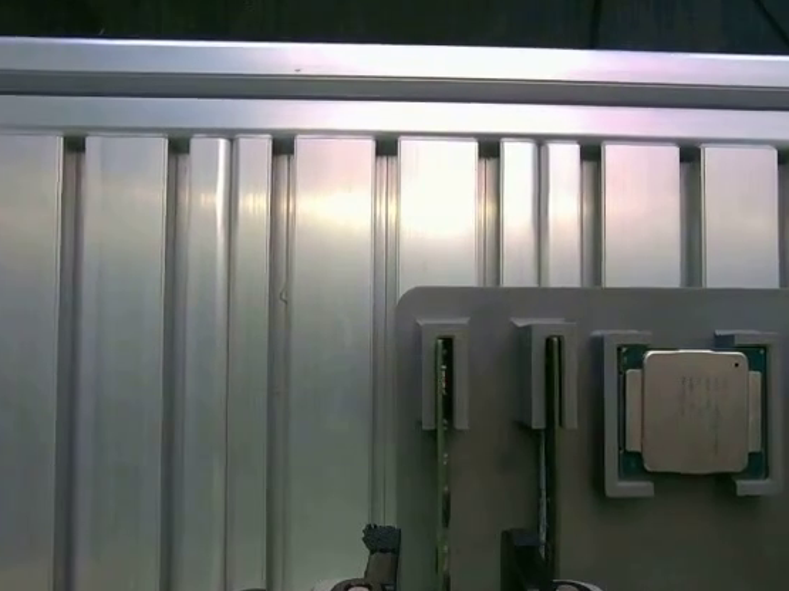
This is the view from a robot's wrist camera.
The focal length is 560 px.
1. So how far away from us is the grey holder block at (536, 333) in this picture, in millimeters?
Maybe 186 mm.
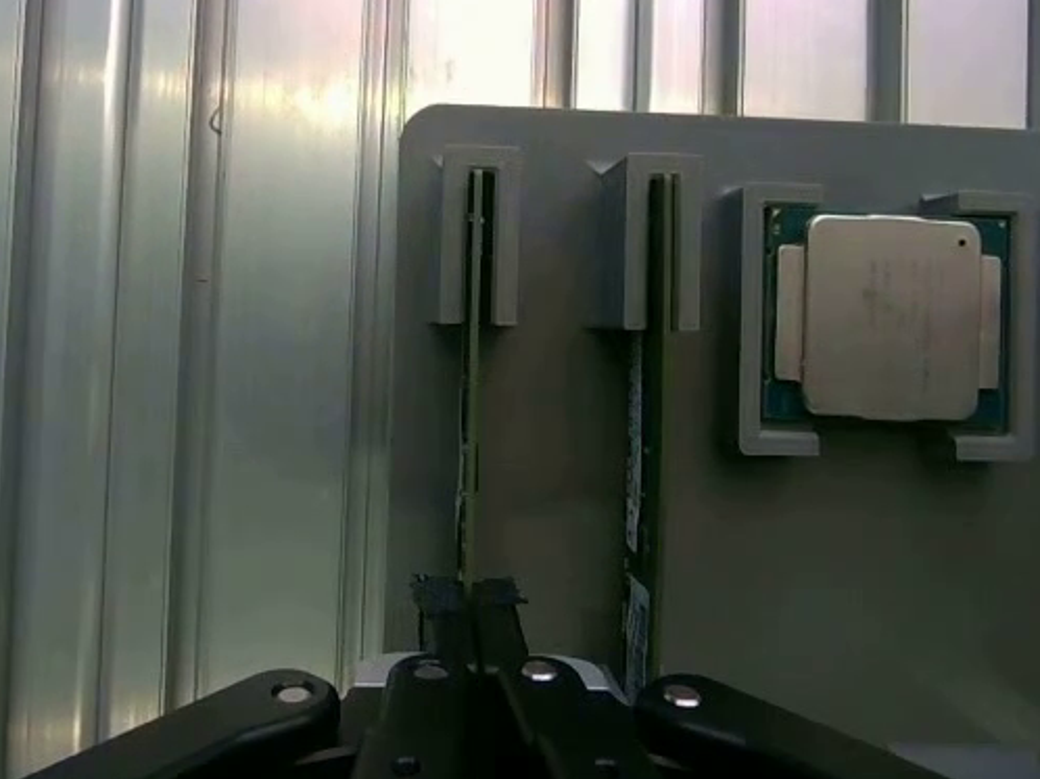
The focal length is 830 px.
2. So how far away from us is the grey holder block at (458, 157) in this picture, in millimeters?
Maybe 163 mm.
